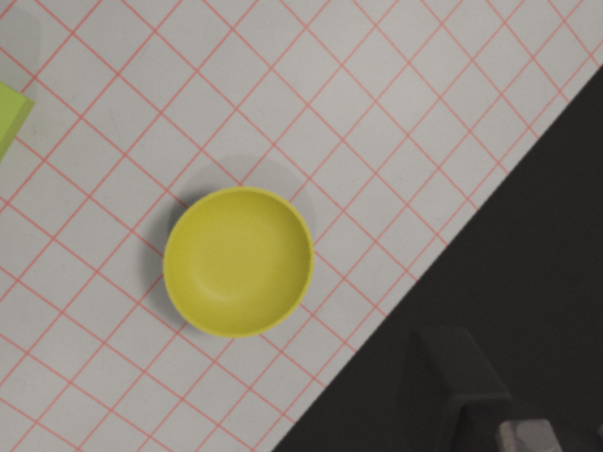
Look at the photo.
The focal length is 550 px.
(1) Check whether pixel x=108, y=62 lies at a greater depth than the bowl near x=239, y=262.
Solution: no
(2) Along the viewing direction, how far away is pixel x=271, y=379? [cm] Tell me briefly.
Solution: From the lens, pixel x=271, y=379 is about 42.2 cm away.
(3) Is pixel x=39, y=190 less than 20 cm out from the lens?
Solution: no
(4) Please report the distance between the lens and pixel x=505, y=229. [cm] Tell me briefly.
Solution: The distance between the lens and pixel x=505, y=229 is 135.0 cm.
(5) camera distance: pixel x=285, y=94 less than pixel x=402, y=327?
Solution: yes
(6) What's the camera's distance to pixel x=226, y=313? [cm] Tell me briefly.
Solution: In camera coordinates, pixel x=226, y=313 has a depth of 38.8 cm.
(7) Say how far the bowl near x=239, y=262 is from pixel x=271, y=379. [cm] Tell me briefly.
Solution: As the crow flies, the bowl near x=239, y=262 to pixel x=271, y=379 is 9.8 cm.
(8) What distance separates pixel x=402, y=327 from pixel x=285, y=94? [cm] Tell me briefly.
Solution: The Euclidean distance from pixel x=402, y=327 to pixel x=285, y=94 measures 99.8 cm.
